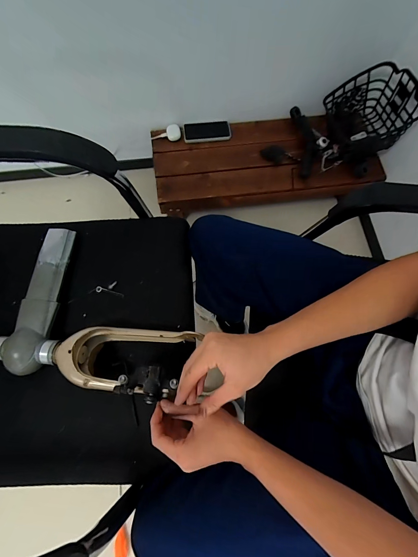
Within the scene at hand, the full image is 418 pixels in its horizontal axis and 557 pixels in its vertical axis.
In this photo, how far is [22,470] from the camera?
1.419 feet

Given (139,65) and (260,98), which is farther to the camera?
(260,98)

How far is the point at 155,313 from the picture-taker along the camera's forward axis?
499 millimetres

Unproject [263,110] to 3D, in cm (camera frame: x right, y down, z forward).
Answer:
(18.5, -57.1, 90.4)

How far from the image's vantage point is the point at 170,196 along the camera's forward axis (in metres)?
0.885

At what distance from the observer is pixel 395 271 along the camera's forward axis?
1.088ft

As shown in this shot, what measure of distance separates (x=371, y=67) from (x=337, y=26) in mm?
317

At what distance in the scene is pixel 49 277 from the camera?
480mm

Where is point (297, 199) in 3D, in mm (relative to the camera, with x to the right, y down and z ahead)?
(344, -307, 1037)

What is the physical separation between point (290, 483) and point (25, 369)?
420 mm

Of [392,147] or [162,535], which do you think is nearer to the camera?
[162,535]

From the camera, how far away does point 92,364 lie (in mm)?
463

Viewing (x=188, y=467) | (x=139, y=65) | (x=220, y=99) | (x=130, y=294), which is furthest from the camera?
(x=220, y=99)

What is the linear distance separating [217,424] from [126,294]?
0.917 ft

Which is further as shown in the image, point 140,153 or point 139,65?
point 140,153

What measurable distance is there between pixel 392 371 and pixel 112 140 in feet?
3.586

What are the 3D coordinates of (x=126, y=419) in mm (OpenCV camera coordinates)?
(-145, 246, 466)

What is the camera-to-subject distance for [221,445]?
335 millimetres

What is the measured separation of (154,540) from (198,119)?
1.059 m

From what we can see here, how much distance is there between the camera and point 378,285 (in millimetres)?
333

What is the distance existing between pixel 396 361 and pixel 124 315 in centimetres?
42.6

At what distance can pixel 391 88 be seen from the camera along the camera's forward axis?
82.6cm

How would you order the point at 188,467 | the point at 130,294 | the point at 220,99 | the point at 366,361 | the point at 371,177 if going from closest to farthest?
the point at 188,467
the point at 366,361
the point at 130,294
the point at 220,99
the point at 371,177
